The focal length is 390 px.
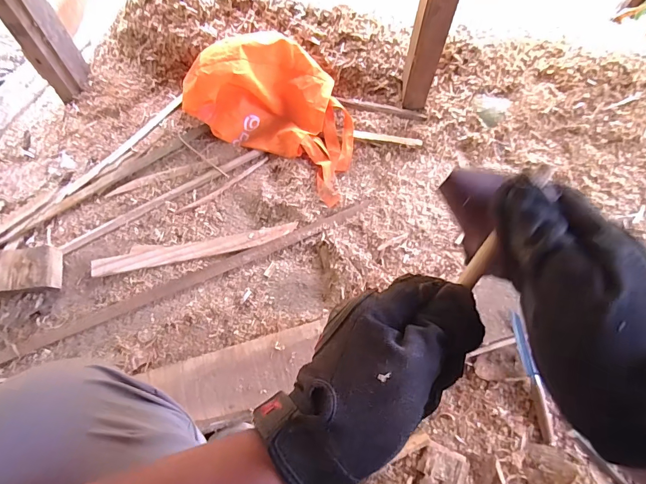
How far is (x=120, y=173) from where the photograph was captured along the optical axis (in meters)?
0.88

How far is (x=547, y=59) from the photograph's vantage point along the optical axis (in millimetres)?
921

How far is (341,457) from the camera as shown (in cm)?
19.6

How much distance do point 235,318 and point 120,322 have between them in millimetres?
224

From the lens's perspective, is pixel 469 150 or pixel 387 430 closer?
pixel 387 430

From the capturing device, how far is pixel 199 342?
0.73m

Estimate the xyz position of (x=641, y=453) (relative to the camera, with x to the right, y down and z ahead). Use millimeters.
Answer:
(163, 108, 201)

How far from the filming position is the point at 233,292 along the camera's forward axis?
76.7cm

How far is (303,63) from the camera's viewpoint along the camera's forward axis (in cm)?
87.1

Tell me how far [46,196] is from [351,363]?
36.18 inches

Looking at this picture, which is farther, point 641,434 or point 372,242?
point 372,242

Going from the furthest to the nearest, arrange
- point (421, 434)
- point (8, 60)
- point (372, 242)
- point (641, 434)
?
point (8, 60) → point (372, 242) → point (421, 434) → point (641, 434)

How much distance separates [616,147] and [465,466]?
2.420 feet

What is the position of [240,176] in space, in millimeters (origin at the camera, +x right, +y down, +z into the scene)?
(-191, -151, 890)

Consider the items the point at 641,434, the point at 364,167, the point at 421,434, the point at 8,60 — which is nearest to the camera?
the point at 641,434

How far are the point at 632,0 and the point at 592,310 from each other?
1520mm

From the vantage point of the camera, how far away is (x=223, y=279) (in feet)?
2.57

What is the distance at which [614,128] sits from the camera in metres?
0.86

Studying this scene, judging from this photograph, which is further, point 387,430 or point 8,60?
point 8,60

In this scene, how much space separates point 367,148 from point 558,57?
499 millimetres

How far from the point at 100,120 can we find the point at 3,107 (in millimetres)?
315

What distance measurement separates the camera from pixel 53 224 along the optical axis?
83.0 cm

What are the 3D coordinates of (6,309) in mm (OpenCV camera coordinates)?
(-633, 134, 761)
